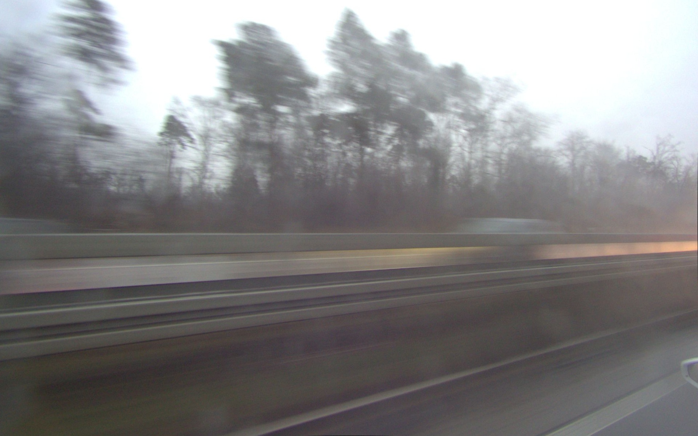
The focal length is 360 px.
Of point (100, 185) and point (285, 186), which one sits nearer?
point (100, 185)

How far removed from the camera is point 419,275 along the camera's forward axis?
4272 mm

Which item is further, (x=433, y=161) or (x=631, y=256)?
(x=433, y=161)

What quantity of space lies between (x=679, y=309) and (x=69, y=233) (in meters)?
8.55

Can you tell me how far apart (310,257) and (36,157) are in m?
29.4

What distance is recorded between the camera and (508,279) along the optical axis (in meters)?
5.17

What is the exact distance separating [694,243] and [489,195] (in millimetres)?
37175

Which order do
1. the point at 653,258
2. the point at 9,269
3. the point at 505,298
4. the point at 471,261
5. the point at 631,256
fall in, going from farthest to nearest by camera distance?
the point at 631,256 > the point at 653,258 > the point at 505,298 > the point at 471,261 > the point at 9,269

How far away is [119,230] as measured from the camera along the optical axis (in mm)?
2926

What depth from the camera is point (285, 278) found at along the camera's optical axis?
4273mm

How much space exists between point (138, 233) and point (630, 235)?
8975 millimetres

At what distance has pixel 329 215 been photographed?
36.0 meters

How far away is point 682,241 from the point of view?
9.74 metres

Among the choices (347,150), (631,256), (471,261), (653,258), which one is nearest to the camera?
(471,261)

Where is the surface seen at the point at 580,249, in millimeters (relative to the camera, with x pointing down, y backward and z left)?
(537, -6897, -4407)

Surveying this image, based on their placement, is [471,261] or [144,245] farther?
[471,261]

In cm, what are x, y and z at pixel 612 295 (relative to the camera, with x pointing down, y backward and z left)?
(106, -532, -387)

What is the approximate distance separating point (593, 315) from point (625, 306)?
56cm

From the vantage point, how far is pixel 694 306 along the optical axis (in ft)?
21.2

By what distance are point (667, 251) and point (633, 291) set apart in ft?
12.9

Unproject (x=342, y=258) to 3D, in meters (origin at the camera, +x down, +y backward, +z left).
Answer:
(0.42, -4.13, 0.11)

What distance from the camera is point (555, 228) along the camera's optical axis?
20.3ft

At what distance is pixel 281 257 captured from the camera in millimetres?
3660
